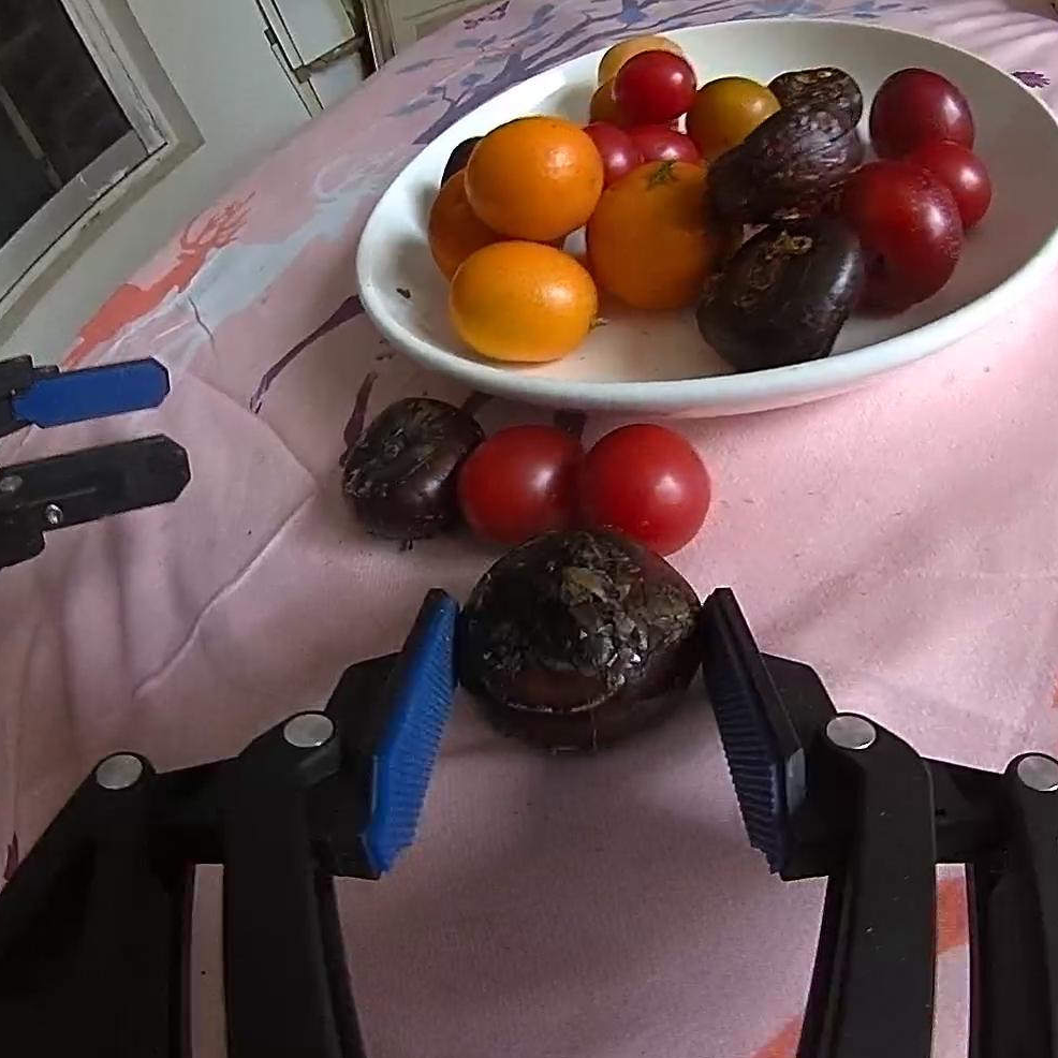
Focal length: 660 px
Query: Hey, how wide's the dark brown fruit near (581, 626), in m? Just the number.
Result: 0.042
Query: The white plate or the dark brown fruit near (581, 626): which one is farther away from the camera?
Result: white plate
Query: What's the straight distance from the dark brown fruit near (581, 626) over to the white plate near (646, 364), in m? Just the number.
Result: 0.092
